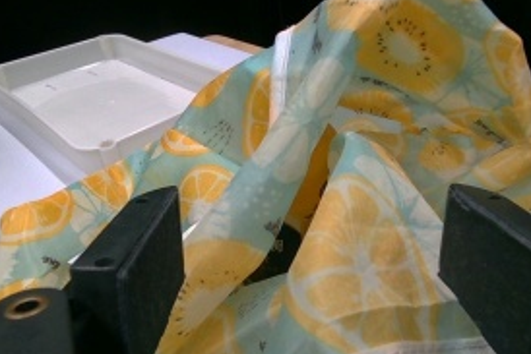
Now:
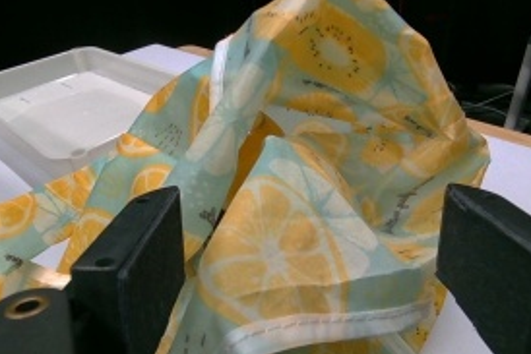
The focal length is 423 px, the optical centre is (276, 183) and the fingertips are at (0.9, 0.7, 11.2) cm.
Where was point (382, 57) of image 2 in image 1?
[459, 54]
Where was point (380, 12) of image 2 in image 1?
[468, 5]
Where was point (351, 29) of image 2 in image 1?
[427, 24]
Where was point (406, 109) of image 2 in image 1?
[478, 113]
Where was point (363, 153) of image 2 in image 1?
[420, 156]
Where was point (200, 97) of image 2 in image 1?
[256, 93]
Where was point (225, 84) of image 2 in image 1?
[290, 79]
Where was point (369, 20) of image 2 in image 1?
[452, 13]
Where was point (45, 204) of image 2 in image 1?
[82, 201]
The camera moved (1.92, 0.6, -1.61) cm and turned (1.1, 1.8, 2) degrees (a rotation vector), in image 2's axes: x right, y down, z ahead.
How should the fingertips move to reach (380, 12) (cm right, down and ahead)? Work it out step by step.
In image 1: (468, 5)
Lens distortion: small
Corrected for the turn = (468, 5) rotated by (-1.1, -1.8, -2) degrees = (445, 11)
Parallax in x = 445 − 380 = 65 px
Pixels from centre = 445 − 276 = 169 px
Depth = (focal length × move right − pixels from centre × move ahead) ÷ parallax = (423 × 1.92 − 169 × (-1.61)) ÷ 65 = (812.16 − (-272.09)) ÷ 65 = 1084.25 ÷ 65 = 16.7 cm
Right of the camera = (x − centre x) × depth ÷ focal length = (380 − 276) × 16.7 ÷ 423 = 4.1 cm
Down from the camera = (y − centre y) × depth ÷ focal length = (12 − 183) × 16.7 ÷ 423 = -6.8 cm
Offset = (right, down, depth) − fingertips = (4.1, -6.8, 16.7) − (0.9, 0.7, 11.2) = (3.2, -7.5, 5.5) cm
Would the fingertips close on that exact spot? no
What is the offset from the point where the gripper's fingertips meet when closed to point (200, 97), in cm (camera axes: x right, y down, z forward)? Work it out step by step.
In image 1: (256, 93)
Lens distortion: small
Corrected for the turn = (256, 93) rotated by (-1.1, -1.8, -2) degrees = (240, 102)
Parallax in x = 240 − 200 = 40 px
Pixels from centre = 240 − 276 = -36 px
Depth = (focal length × move right − pixels from centre × move ahead) ÷ parallax = (423 × 1.92 − (-36) × (-1.61)) ÷ 40 = (812.16 − 57.96) ÷ 40 = 754.2 ÷ 40 = 18.9 cm
Right of the camera = (x − centre x) × depth ÷ focal length = (200 − 276) × 18.9 ÷ 423 = -3.4 cm
Down from the camera = (y − centre y) × depth ÷ focal length = (97 − 183) × 18.9 ÷ 423 = -3.8 cm
Offset = (right, down, depth) − fingertips = (-3.4, -3.8, 18.9) − (0.9, 0.7, 11.2) = (-4.3, -4.5, 7.7) cm
Would the fingertips close on that exact spot? no
